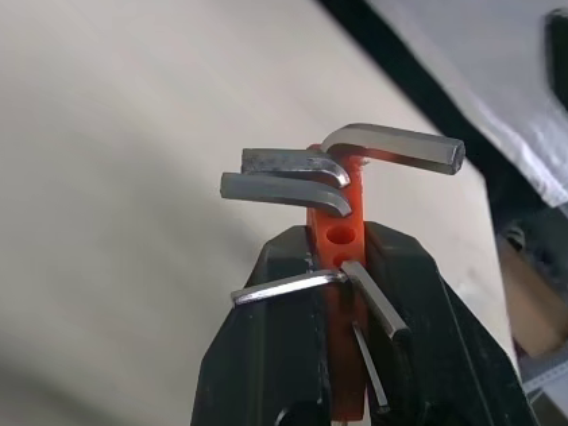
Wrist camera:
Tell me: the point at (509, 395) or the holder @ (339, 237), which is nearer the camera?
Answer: point at (509, 395)
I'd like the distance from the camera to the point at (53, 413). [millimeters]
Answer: 116
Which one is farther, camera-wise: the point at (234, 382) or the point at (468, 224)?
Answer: point at (468, 224)
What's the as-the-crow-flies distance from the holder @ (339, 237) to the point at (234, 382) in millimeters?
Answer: 34
